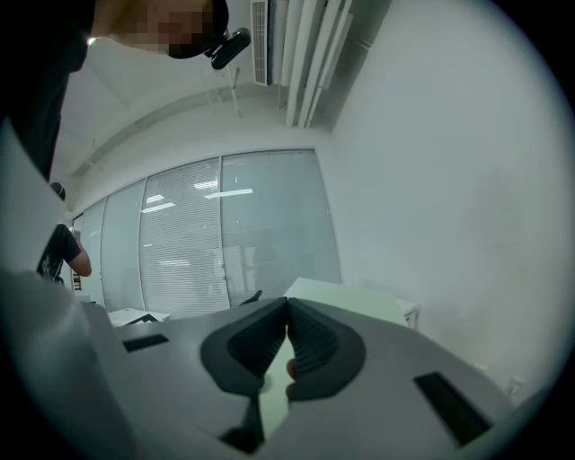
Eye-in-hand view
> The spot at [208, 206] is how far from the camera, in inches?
I'd estimate 46.9 inches.
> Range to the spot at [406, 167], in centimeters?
I'd estimate 64.6 centimeters.
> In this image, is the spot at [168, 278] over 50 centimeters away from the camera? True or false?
True
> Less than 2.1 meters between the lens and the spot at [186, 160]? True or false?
True
